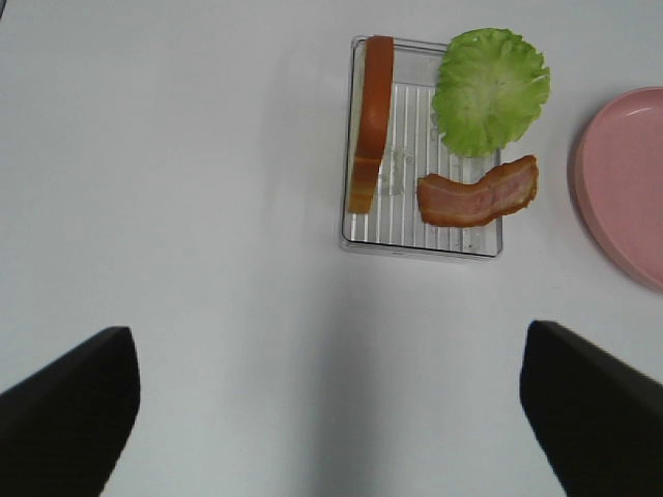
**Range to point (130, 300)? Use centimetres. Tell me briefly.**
Roughly 41.5 centimetres.

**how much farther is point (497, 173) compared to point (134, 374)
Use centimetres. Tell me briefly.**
30.8 centimetres, approximately.

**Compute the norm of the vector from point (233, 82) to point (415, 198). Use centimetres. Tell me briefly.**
Estimated: 20.2 centimetres.

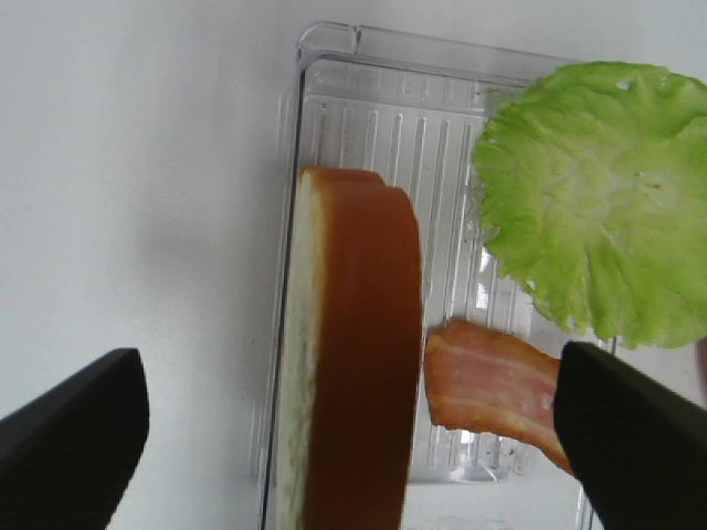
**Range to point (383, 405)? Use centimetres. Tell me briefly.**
Roughly 10.4 centimetres.

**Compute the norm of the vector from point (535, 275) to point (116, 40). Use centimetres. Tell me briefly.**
Estimated: 19.6 centimetres.

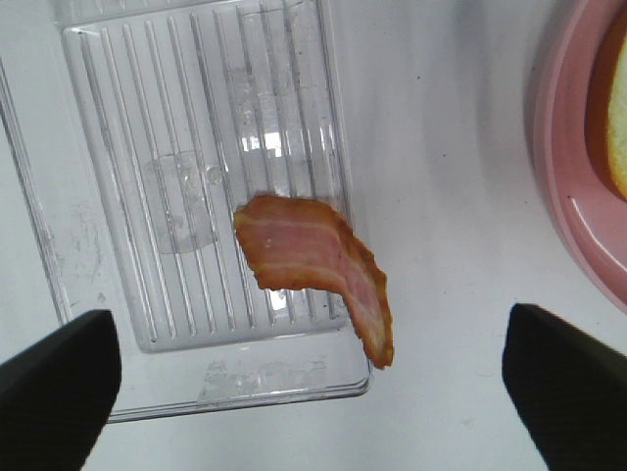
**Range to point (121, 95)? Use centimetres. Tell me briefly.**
Roughly 24.0 centimetres.

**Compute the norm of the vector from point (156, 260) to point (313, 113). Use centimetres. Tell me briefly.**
Estimated: 11.3 centimetres.

